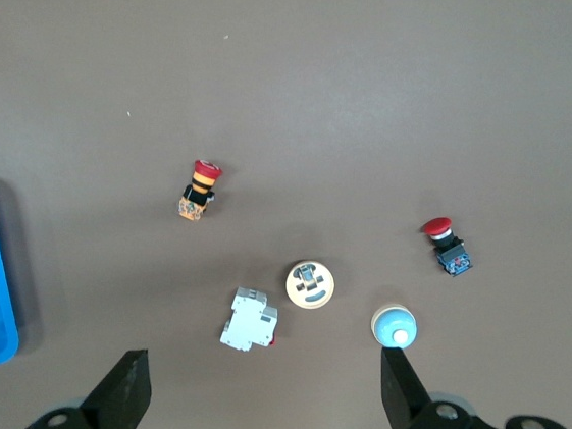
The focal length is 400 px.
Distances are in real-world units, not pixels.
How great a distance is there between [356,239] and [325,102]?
19.7 cm

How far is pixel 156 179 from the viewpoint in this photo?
0.550 meters

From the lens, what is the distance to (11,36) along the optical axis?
20.35 inches

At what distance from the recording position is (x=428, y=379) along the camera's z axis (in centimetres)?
60.4

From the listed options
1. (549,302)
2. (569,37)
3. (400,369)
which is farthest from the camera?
(549,302)

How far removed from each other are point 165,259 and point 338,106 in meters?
0.324

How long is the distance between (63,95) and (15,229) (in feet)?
0.667

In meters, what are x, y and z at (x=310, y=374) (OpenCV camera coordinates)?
(0.037, 0.245, 0.602)

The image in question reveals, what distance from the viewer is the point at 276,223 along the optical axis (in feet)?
1.844

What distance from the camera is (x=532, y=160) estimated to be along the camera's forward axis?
54.6cm

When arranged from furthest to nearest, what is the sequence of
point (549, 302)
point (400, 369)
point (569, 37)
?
point (549, 302), point (569, 37), point (400, 369)

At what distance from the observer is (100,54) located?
522 mm

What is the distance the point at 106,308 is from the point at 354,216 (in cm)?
38.6

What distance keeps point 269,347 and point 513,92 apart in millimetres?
502

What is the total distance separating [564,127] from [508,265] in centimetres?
20.7

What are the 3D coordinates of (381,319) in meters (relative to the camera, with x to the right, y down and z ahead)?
(0.138, 0.151, 0.566)

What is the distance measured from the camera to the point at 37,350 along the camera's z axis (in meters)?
0.591

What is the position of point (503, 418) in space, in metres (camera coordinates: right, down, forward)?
(0.343, 0.323, 0.615)

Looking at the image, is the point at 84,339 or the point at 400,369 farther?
the point at 84,339

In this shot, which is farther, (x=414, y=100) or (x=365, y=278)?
(x=365, y=278)

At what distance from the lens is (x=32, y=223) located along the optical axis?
55.9 cm

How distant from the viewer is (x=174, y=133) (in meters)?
0.540
